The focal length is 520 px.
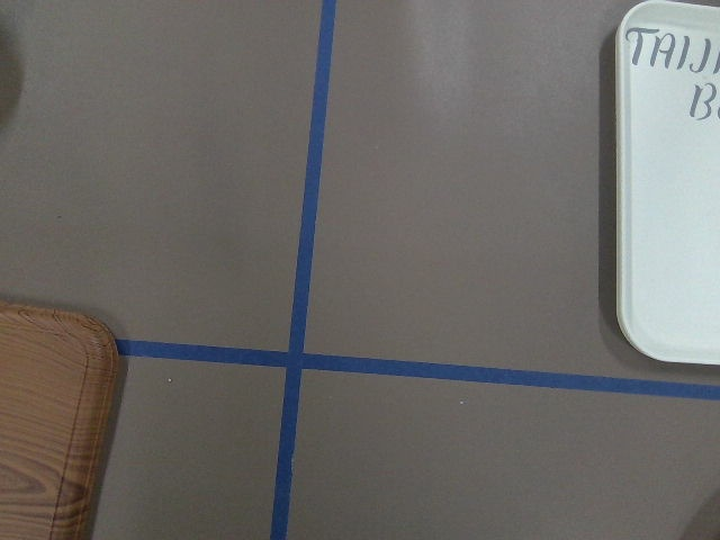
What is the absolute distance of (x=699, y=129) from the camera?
387 mm

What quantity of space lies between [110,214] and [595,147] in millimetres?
343

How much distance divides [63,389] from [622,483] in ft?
1.192

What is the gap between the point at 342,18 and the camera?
1.253ft

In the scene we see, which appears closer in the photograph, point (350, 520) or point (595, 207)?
point (350, 520)

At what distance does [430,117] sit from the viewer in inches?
14.78

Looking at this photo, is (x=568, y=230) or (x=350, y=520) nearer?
(x=350, y=520)

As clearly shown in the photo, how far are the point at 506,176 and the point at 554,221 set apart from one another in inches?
1.81

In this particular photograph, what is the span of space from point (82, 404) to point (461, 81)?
1.097 feet

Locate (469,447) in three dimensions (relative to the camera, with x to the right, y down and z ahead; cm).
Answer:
(7.2, 11.5, 34.4)

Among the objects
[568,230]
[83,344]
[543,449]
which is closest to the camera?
[83,344]

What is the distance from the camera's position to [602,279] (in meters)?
0.367

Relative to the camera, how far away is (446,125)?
375 mm

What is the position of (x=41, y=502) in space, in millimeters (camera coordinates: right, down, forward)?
(-189, 135, 307)

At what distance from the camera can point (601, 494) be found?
1.134 feet

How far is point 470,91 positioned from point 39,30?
0.307 meters

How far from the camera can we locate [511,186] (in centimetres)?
37.2

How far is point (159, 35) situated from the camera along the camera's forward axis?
0.370 meters

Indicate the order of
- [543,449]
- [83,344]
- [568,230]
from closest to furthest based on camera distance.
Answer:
[83,344]
[543,449]
[568,230]

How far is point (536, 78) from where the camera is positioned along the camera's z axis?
386mm

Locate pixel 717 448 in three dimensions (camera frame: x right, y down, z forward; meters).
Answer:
(0.244, 0.120, 0.356)

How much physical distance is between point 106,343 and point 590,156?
13.98 inches

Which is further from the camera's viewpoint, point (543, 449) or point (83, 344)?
point (543, 449)
